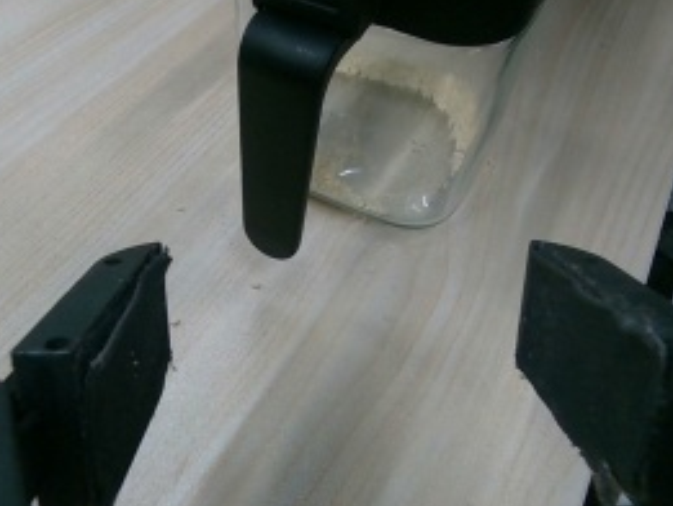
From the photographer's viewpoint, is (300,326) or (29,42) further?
(29,42)

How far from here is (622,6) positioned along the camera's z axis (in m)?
0.256

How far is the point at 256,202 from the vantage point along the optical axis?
0.429ft

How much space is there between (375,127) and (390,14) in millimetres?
38

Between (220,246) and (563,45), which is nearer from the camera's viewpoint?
(220,246)

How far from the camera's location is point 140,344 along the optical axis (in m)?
0.084

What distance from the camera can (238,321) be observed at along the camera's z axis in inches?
5.99

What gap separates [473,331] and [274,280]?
57 millimetres

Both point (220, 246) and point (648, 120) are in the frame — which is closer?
point (220, 246)

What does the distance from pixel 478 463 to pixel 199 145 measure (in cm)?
12.9

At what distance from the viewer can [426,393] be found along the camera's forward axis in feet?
0.474

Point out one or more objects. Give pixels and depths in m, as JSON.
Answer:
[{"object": "jar", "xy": [393, 122], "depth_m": 0.142}]

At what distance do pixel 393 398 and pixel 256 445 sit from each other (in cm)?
3.6

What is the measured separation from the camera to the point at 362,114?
144mm

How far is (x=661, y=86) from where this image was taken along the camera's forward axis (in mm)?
223

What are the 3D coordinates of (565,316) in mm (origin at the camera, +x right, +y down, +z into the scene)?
(35, 10, 88)

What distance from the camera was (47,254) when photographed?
0.160 meters

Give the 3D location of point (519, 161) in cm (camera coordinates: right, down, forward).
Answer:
(6.2, -3.1, 19.5)
